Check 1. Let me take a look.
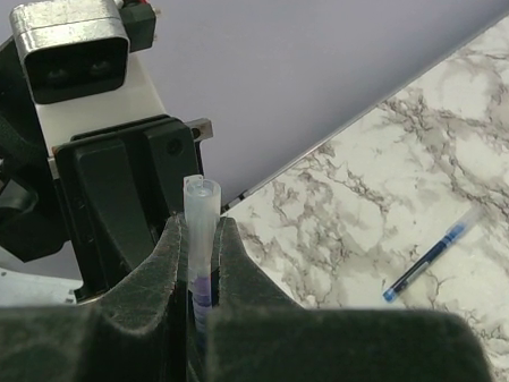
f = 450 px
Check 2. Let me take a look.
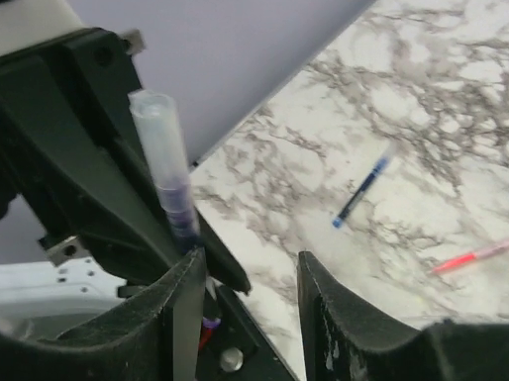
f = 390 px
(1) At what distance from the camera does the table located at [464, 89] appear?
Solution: 52.3 centimeters.
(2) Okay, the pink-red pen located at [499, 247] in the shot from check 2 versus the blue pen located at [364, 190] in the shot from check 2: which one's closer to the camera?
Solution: The pink-red pen.
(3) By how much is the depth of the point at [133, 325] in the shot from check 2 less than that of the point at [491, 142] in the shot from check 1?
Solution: 46.8 centimeters.
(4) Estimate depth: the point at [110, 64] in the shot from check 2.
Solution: 16.3 centimeters.
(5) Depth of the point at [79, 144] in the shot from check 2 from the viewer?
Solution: 15.5 centimeters.
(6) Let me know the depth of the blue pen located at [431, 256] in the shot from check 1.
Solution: 48.4 centimeters.
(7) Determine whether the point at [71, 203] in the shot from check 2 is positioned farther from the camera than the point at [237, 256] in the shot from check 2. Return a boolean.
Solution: False
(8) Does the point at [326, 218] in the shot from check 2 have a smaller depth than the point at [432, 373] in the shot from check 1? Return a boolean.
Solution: False
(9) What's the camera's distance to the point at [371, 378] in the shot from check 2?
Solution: 4.7 centimeters.
